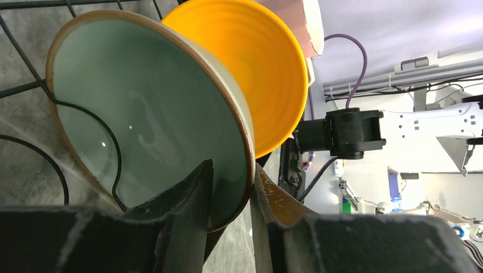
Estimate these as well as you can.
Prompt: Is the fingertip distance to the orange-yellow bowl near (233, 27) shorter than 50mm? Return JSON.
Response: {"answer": false}

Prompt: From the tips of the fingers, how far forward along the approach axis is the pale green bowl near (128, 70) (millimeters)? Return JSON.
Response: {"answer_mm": 32}

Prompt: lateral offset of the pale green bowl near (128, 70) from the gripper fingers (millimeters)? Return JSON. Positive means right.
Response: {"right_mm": -56}

